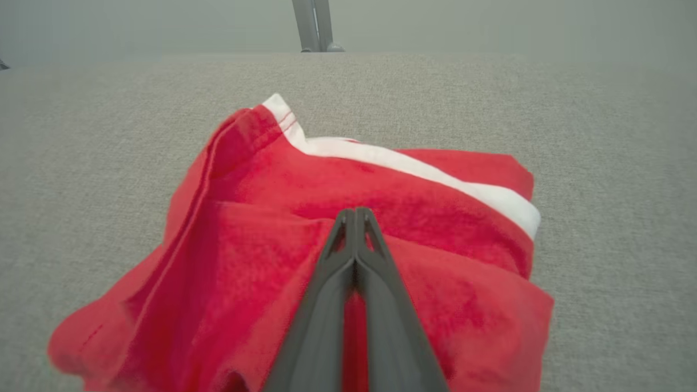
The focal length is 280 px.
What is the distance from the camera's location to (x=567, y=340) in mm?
124

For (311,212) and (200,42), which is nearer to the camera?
(311,212)

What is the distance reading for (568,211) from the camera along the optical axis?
0.537ft

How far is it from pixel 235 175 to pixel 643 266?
22.4cm

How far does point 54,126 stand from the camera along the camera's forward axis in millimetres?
246

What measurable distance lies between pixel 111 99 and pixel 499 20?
2.006ft

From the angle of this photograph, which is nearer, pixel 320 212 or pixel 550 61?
pixel 320 212

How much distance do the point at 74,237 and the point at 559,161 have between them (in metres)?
0.318

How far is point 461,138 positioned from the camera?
0.202 metres

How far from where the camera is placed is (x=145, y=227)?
0.169m

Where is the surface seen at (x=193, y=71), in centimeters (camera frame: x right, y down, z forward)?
(-16.5, -13.4, 29.2)

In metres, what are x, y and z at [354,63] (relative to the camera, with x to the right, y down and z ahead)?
(0.006, -0.134, 0.280)

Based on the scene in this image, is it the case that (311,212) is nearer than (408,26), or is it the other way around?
(311,212)

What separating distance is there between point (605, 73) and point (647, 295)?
22.6 centimetres

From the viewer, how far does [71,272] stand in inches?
6.06

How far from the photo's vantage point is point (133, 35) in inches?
24.03

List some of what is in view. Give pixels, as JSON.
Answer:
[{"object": "red cloth", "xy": [254, 262]}]

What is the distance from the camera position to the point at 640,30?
47.9 centimetres
